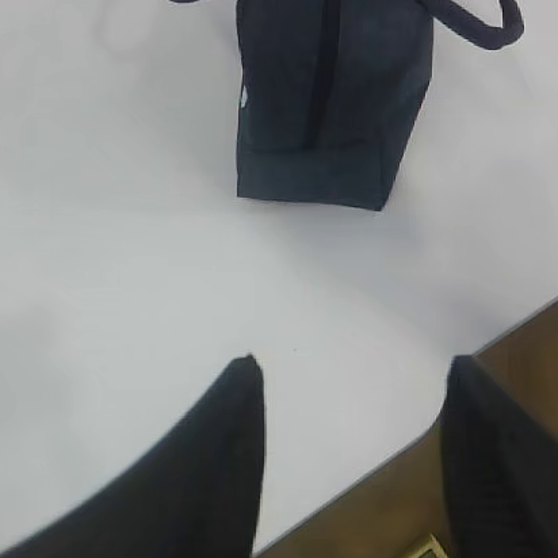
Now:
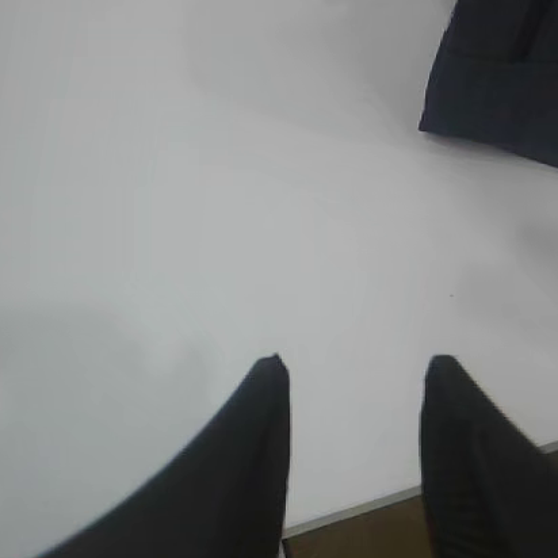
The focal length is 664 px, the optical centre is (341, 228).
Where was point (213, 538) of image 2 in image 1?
on the gripper
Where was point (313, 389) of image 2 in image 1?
hidden
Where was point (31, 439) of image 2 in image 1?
out of view
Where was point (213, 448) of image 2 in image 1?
on the gripper
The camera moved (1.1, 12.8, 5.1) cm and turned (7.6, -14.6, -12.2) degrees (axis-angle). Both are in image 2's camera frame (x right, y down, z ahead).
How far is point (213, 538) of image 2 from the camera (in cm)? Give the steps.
In image 1: it moves with the camera, so can't triangulate
Estimated depth: about 6.7 cm
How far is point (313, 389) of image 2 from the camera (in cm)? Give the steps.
In image 1: hidden, so can't triangulate
Estimated depth: about 35.3 cm
